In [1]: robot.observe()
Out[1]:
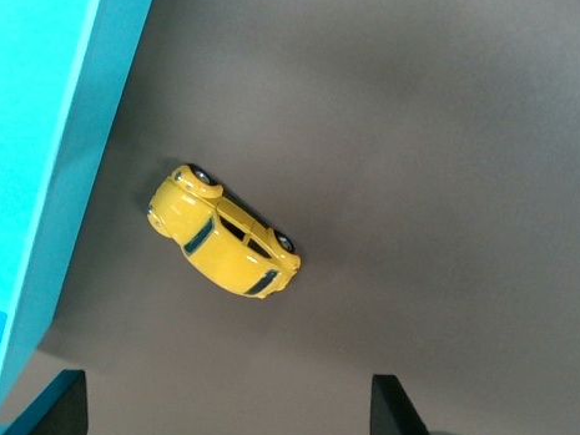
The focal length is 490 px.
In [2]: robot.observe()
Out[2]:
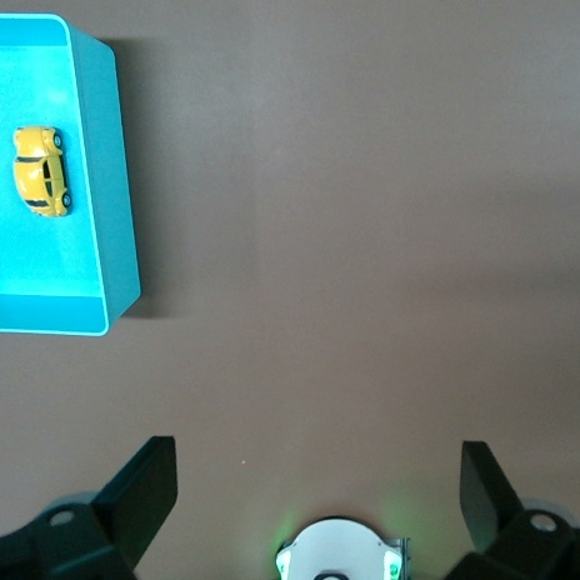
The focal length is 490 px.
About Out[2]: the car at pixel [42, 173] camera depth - 54.9 cm
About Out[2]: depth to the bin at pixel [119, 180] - 55.8 cm
